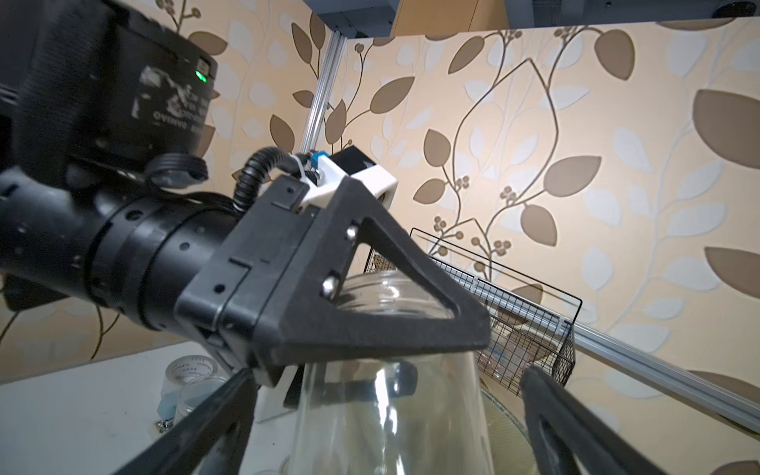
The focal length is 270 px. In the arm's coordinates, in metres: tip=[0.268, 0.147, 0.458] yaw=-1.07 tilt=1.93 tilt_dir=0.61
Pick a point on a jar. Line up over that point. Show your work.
Jar: at (378, 401)
Going straight down, the gripper lands at: (387, 384)
Gap right in the image ≈ -0.002 m
Gap up in the image ≈ 0.003 m
Image right, in the arm's axes = (cos(yaw), sin(yaw)) = (cos(-1.07), sin(-1.07)) = (0.480, -0.877)
Image up, in the arm's axes = (-sin(yaw), cos(yaw)) = (0.877, 0.480)
Move = gap right · image right + gap up · image up = -0.002 · (0.480, -0.877) + 0.003 · (0.877, 0.480) = (0.002, 0.003) m
New position = tip + move = (0.268, 0.147) + (0.002, 0.003) = (0.270, 0.150) m
Length of the move = √(0.002² + 0.003²) = 0.004 m
Already lined up (within 0.02 m)? 0.004 < 0.02, so yes
